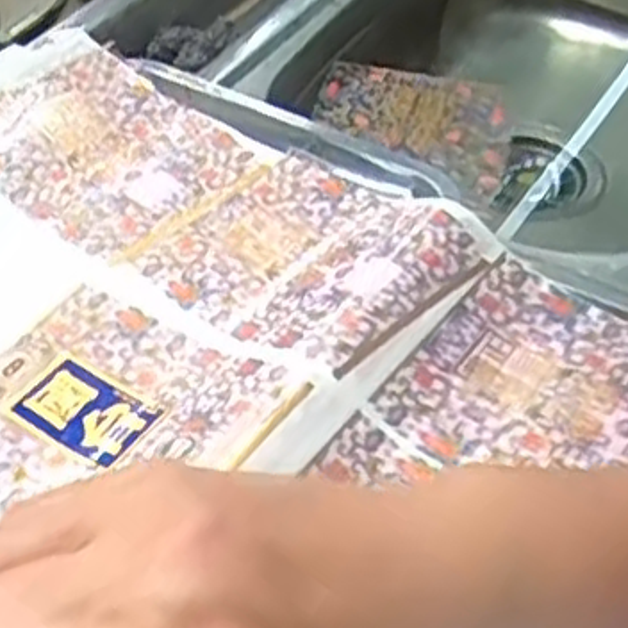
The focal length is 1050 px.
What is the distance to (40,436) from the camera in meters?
0.46

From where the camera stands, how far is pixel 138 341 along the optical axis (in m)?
0.51

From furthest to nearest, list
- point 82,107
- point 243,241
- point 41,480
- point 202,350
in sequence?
point 82,107 → point 243,241 → point 202,350 → point 41,480

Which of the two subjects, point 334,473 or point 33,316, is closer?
point 334,473

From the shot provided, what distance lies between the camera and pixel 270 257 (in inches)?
21.86

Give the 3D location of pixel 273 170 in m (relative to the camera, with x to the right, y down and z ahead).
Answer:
(-0.024, -0.082, 0.605)

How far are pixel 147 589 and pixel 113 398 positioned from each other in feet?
1.00

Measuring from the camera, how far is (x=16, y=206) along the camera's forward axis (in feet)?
1.88

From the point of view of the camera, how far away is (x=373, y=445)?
0.47m

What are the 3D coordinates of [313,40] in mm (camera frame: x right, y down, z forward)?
(-2, -196, 766)

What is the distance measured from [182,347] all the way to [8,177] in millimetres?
163

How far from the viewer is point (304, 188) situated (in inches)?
23.43

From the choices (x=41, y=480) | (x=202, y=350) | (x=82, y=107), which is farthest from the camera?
(x=82, y=107)

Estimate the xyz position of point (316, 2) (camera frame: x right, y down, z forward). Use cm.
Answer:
(0.1, -22.4, 77.1)

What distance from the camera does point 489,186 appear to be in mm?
702

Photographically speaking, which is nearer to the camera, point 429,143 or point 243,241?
point 243,241

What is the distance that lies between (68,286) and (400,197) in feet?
0.60

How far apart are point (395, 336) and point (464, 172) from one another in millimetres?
243

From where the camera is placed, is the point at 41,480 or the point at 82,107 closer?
the point at 41,480

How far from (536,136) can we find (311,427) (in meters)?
0.41

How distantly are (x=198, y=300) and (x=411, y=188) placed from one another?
0.438 ft

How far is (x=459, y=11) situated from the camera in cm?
92.9

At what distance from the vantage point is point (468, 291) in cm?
53.4
